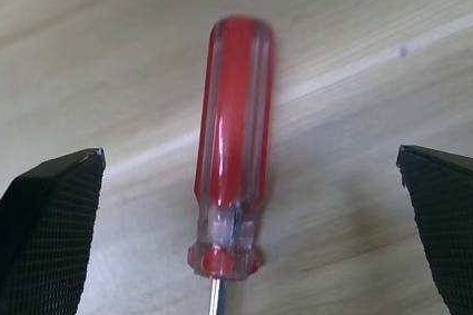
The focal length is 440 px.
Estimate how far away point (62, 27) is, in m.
0.185
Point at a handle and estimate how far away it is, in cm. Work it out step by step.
Position in the image: (236, 131)
Opposite edges: (222, 278), (245, 16)
Size in the image = sqrt((245 - 222)^2 + (278 - 16)^2) = 263 px
Physical size ≈ 8.8 cm
Depth = focal length * physical size / size in the image = 440 * 8.8 / 263 = 14.7 cm
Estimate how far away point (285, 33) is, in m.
0.163
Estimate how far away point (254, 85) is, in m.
0.148
